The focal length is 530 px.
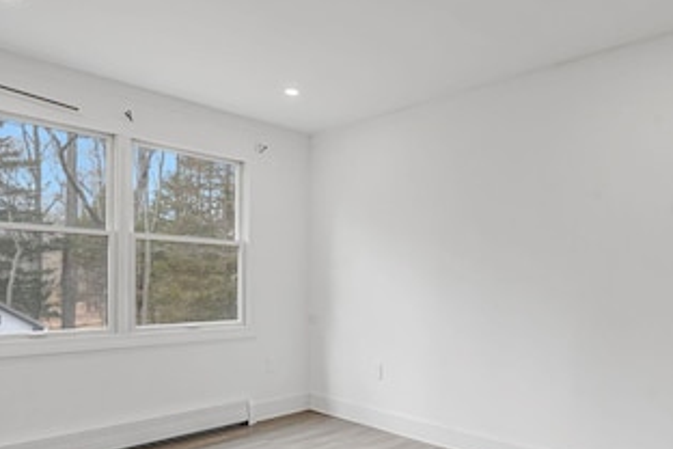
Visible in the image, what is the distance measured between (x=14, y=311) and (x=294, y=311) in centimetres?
210

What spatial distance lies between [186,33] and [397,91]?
145cm

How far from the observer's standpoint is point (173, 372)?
411 cm

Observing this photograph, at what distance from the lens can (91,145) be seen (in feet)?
13.3

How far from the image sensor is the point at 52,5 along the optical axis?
3.01m

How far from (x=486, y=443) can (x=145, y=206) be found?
302 centimetres

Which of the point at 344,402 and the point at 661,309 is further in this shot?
the point at 344,402

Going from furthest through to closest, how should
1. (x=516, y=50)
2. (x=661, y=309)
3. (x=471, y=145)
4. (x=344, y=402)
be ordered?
1. (x=344, y=402)
2. (x=471, y=145)
3. (x=516, y=50)
4. (x=661, y=309)

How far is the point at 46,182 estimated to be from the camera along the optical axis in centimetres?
382

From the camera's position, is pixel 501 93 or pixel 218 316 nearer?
pixel 501 93

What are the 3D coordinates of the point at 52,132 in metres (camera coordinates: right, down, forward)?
(-1.82, -0.57, 3.90)

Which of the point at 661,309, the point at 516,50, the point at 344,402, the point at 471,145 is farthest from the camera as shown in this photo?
the point at 344,402

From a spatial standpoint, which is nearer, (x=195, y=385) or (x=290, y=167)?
(x=195, y=385)

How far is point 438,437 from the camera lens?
12.0 feet

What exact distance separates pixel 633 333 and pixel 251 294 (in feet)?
9.99

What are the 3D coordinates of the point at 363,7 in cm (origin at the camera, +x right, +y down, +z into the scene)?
(17, -107, 278)

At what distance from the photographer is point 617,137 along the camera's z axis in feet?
9.52

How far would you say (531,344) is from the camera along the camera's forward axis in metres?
3.18

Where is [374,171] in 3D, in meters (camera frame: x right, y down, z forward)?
(0.36, -0.42, 4.45)

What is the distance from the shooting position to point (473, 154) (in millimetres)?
3688

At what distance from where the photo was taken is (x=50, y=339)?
365 centimetres

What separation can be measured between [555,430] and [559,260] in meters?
1.07

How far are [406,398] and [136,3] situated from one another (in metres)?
3.07
